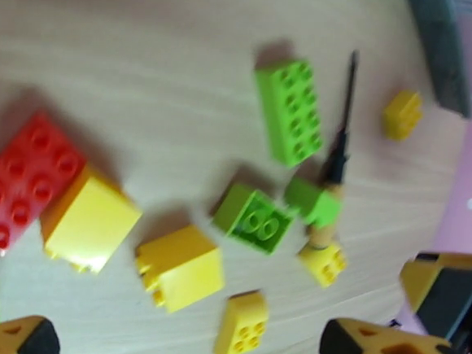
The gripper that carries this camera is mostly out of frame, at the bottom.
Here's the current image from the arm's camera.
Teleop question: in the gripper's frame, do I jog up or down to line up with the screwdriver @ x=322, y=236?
Down
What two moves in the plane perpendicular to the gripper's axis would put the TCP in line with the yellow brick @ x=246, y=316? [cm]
Right 4.4 centimeters, down 12.8 centimeters
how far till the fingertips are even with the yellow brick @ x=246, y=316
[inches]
Approximately 4.3 inches
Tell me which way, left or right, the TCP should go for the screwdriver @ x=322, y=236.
Right
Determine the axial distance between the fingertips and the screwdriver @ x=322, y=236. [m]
Approximately 0.144 meters
